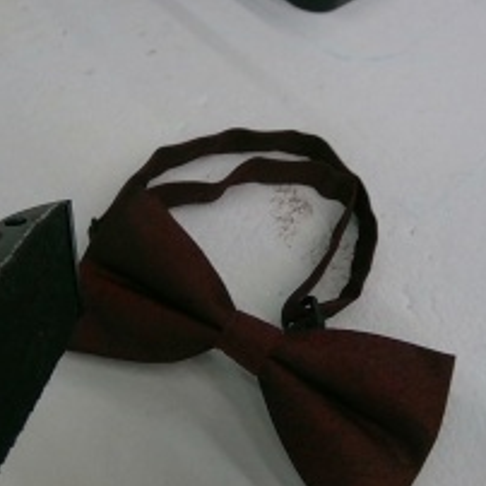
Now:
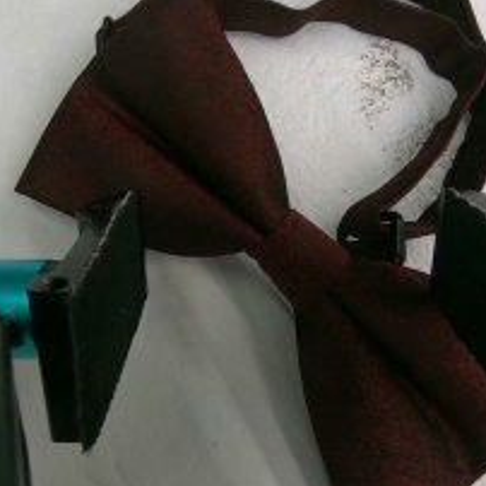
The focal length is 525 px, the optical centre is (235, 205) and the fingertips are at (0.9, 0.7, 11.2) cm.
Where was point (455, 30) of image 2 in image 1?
[327, 167]
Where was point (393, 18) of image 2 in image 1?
[284, 170]
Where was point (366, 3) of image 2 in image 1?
[263, 166]
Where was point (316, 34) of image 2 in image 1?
[236, 193]
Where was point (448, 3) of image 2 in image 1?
[320, 151]
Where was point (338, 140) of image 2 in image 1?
[267, 260]
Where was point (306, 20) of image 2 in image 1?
[226, 186]
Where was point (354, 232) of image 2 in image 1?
[292, 319]
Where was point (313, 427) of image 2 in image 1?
[292, 461]
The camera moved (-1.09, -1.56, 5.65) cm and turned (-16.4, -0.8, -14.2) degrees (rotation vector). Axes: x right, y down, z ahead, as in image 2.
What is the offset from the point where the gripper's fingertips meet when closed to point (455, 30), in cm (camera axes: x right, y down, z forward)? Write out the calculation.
In image 1: (327, 167)
Lens distortion: small
With the camera's turn undone = (327, 167) rotated by (16.4, 0.8, 14.2) degrees = (366, 37)
Disparity in x = 366 - 455 = -89 px
Pixels from centre = 366 - 235 = 131 px
Depth = (focal length * move right - pixels from centre * move ahead) / disparity = (525 * (-1.09) - 131 * 5.65) / (-89) = (-572.25 - 740.15) / (-89) = -1312.4 / (-89) = 14.7 cm
Right of the camera = (x - centre x) * depth / focal length = (455 - 235) * 14.7 / 525 = 6.2 cm
Down from the camera = (y - centre y) * depth / focal length = (30 - 205) * 14.7 / 525 = -4.9 cm
Offset = (right, down, depth) - fingertips = (6.2, -4.9, 14.7) - (0.9, 0.7, 11.2) = (5.3, -5.6, 3.5) cm
Would the fingertips close on that exact spot? no
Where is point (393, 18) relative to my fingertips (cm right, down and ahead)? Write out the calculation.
In image 1: (284, 170)
Lens distortion: small
With the camera's turn undone = (284, 170) rotated by (16.4, 0.8, 14.2) degrees = (321, 29)
Disparity in x = 321 - 393 = -72 px
Pixels from centre = 321 - 235 = 86 px
Depth = (focal length * move right - pixels from centre * move ahead) / disparity = (525 * (-1.09) - 86 * 5.65) / (-72) = (-572.25 - 485.9) / (-72) = -1058.15 / (-72) = 14.7 cm
Right of the camera = (x - centre x) * depth / focal length = (393 - 235) * 14.7 / 525 = 4.4 cm
Down from the camera = (y - centre y) * depth / focal length = (18 - 205) * 14.7 / 525 = -5.2 cm
Offset = (right, down, depth) - fingertips = (4.4, -5.2, 14.7) - (0.9, 0.7, 11.2) = (3.5, -5.9, 3.5) cm
Would the fingertips close on that exact spot? no
